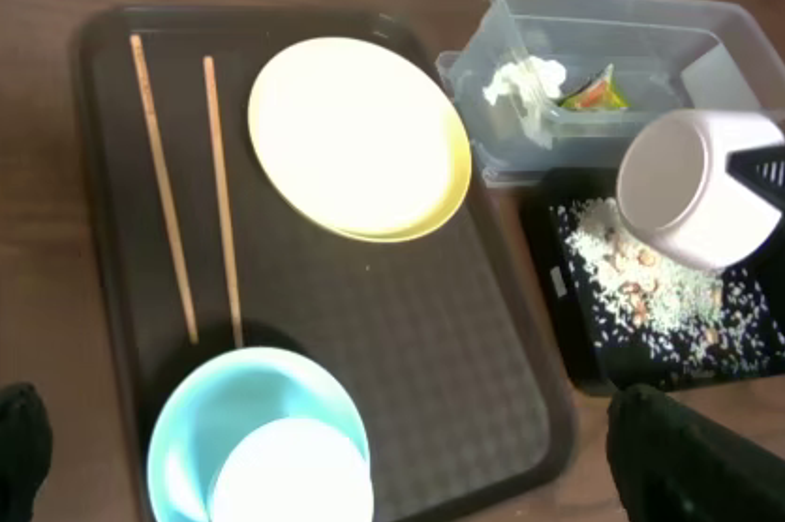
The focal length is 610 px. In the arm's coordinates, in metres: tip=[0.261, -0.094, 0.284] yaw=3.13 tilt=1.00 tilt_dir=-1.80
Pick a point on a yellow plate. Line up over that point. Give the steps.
Yellow plate: at (354, 122)
Going straight down, the gripper lands at: (156, 503)
Error right in the picture ≈ 0.122 m
Error up in the picture ≈ 0.287 m
Picture right, in the arm's axes = (cos(yaw), sin(yaw)) = (cos(3.13), sin(3.13)) = (-1.000, 0.012)
Picture up, in the arm's axes = (-sin(yaw), cos(yaw)) = (-0.012, -1.000)
Move = error right × picture right + error up × picture up = 0.122 × (-1.000, 0.012) + 0.287 × (-0.012, -1.000) = (-0.125, -0.286) m
Goal = tip + move = (0.261, -0.094) + (-0.125, -0.286) = (0.136, -0.380) m
Distance to move = √((-0.125)² + (-0.286)²) = 0.312 m
Lined up before moving (within 0.02 m)? 0.312 ≥ 0.02, so no
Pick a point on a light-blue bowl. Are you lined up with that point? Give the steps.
Light-blue bowl: at (258, 385)
Going straight down, the gripper lands at: (156, 503)
Error right in the picture ≈ 0.048 m
Error up in the picture ≈ 0.063 m
Picture right, in the arm's axes = (cos(yaw), sin(yaw)) = (cos(3.13), sin(3.13)) = (-1.000, 0.012)
Picture up, in the arm's axes = (-sin(yaw), cos(yaw)) = (-0.012, -1.000)
Move = error right × picture right + error up × picture up = 0.048 × (-1.000, 0.012) + 0.063 × (-0.012, -1.000) = (-0.049, -0.062) m
Goal = tip + move = (0.261, -0.094) + (-0.049, -0.062) = (0.212, -0.156) m
Distance to move = √((-0.049)² + (-0.062)²) = 0.079 m
Lined up (within 0.02 m)? 0.079 ≥ 0.02, so no
